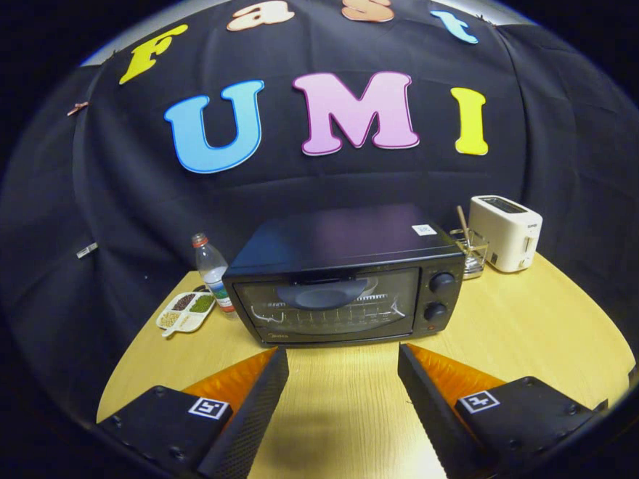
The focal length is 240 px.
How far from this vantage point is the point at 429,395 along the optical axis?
0.076m

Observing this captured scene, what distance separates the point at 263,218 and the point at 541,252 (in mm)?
1232

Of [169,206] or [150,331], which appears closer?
[150,331]

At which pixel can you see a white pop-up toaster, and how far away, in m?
(507, 231), 0.440 m

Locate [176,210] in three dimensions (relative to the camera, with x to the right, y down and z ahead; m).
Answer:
(-0.516, -0.127, 0.742)

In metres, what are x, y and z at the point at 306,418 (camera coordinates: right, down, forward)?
(-0.025, 0.270, 0.228)

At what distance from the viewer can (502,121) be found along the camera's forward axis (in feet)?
2.071

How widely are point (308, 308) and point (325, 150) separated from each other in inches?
22.70

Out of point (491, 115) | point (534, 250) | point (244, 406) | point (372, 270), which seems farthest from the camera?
point (491, 115)

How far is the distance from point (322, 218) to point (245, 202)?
39.4 cm

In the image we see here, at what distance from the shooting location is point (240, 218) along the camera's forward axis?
776mm

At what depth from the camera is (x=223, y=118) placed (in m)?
0.633

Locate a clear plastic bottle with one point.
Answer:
(213, 270)

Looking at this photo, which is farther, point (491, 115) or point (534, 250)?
point (491, 115)

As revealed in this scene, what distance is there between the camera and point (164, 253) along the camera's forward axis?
80.2 cm

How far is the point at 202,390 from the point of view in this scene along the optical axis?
82 millimetres

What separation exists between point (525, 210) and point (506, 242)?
0.131m

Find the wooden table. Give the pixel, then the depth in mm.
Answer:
(525, 329), 265 mm

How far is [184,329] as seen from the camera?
17.55 inches

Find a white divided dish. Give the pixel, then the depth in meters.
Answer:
(186, 311), 0.506 meters

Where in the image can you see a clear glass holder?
[473, 253]

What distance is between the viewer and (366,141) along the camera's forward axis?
2.241 ft

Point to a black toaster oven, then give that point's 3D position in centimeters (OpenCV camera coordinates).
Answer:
(343, 282), at (3.0, 6.1, 28.9)
